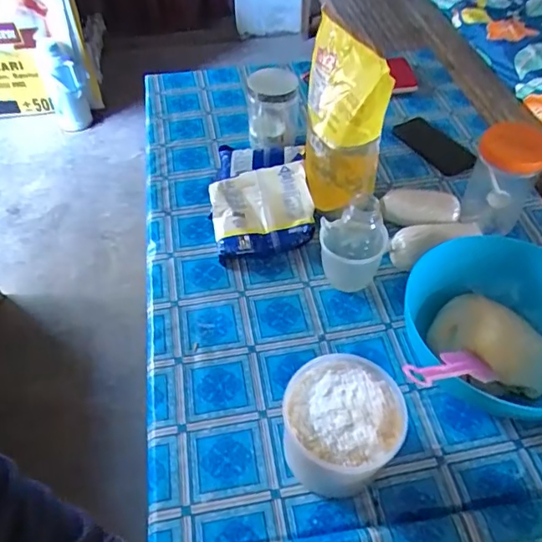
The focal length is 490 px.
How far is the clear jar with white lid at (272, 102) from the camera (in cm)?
92.4
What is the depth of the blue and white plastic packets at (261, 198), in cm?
82.4
